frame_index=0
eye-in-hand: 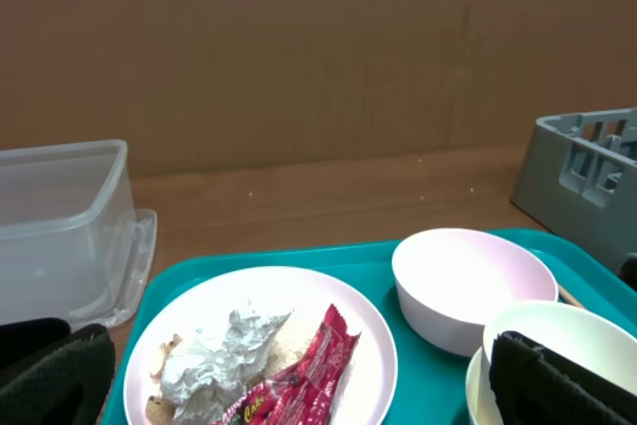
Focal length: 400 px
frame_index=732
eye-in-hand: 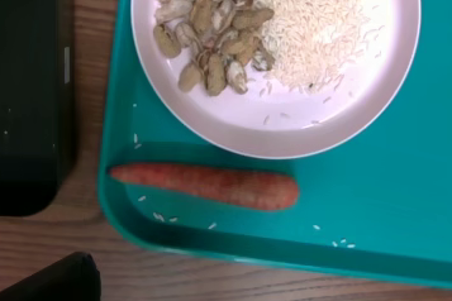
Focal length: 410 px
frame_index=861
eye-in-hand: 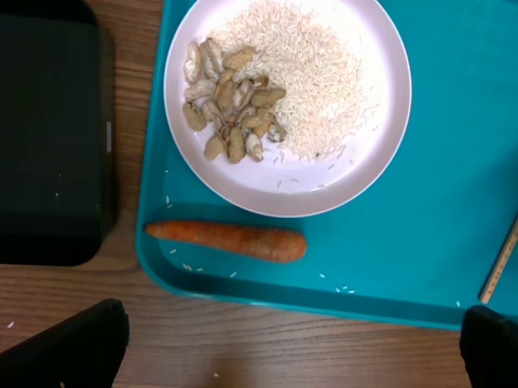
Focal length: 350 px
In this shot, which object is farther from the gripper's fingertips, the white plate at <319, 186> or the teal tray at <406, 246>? The teal tray
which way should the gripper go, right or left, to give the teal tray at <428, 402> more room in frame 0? Left
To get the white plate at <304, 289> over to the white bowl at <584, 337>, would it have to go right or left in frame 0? Right
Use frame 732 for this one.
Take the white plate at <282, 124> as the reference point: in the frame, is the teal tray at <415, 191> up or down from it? Down
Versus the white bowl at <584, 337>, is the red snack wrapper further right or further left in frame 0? Left
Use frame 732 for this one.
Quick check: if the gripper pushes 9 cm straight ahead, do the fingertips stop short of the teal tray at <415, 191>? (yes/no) Yes
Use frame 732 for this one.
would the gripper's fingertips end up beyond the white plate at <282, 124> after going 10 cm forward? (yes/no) No
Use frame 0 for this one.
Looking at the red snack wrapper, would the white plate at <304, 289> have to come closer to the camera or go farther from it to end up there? Closer
